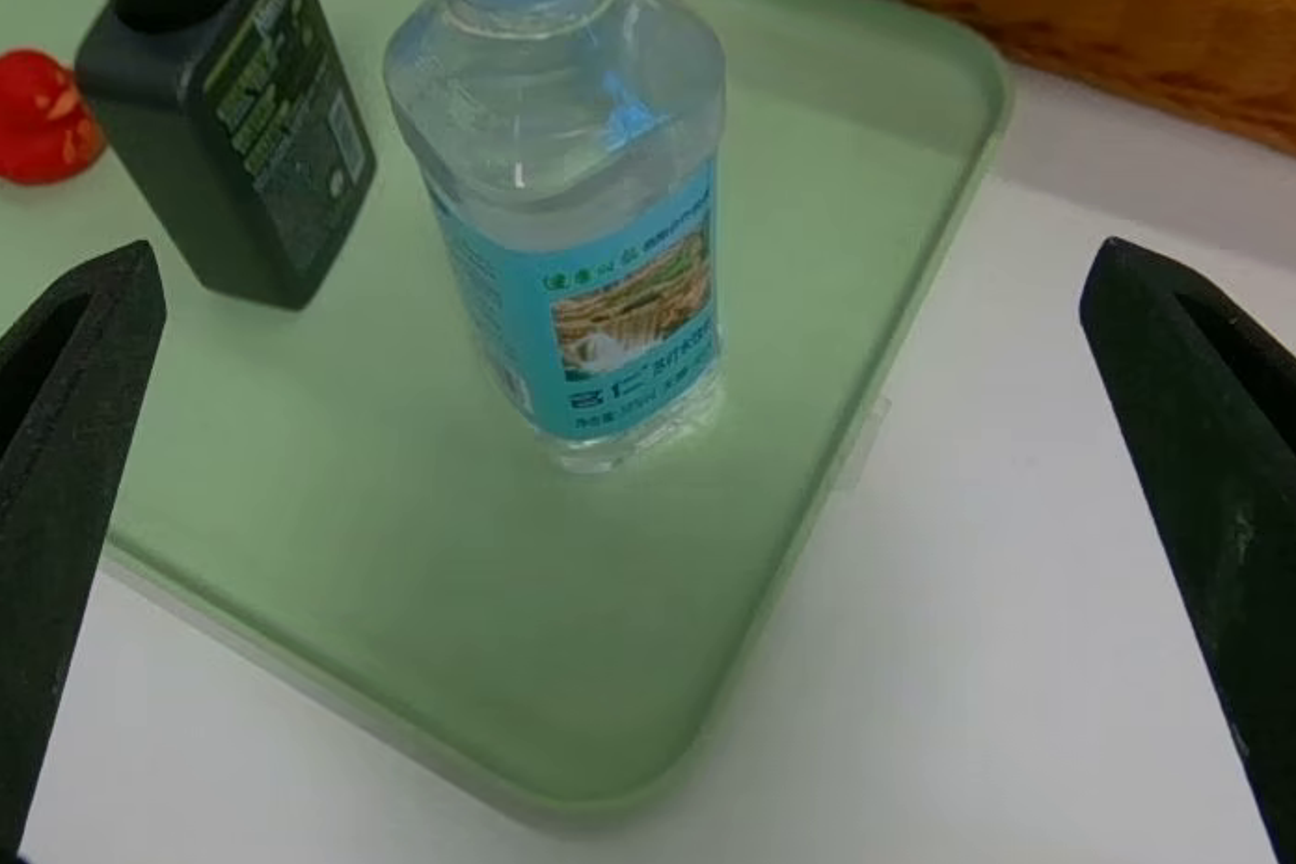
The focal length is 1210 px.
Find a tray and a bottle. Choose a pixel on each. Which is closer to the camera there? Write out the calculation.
Tray: at (516, 606), depth ≈ 31.2 cm
Bottle: at (557, 66), depth ≈ 22.4 cm
Comparison: 22.4 < 31.2
Closer to the camera: bottle
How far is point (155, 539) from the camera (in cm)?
33.7
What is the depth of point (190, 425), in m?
0.35
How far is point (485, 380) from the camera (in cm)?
34.8
